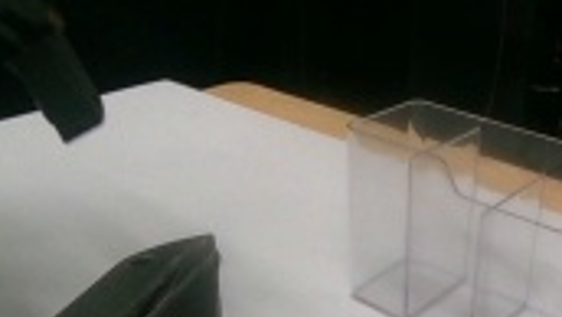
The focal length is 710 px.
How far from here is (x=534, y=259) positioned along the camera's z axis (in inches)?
11.61

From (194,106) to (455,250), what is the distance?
423 millimetres

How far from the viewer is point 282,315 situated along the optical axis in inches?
15.19

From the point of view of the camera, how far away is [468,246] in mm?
321

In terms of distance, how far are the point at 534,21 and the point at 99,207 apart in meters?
1.41

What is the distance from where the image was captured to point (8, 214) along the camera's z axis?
51.4cm

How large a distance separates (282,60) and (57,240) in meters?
1.33

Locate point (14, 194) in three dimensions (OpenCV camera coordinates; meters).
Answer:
(-0.181, 0.028, 0.542)

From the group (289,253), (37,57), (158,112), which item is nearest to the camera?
(37,57)

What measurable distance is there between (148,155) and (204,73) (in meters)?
1.02

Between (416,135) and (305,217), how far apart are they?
132mm

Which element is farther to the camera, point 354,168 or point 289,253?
point 289,253

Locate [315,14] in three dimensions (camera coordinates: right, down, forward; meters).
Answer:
(0.087, -0.332, 1.723)

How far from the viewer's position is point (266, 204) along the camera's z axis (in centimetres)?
51.4

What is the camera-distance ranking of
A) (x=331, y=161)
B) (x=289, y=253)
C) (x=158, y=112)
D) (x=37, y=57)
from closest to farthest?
(x=37, y=57), (x=289, y=253), (x=331, y=161), (x=158, y=112)

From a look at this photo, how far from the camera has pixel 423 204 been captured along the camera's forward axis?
1.094 feet

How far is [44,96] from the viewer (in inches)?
12.99

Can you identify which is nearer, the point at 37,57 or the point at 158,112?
the point at 37,57

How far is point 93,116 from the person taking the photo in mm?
329

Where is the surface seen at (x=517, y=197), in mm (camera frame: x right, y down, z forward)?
(120, 19, 348)

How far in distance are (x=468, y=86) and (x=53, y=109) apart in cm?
144.6

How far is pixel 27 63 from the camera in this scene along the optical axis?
326 mm

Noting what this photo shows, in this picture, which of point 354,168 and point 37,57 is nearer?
point 37,57
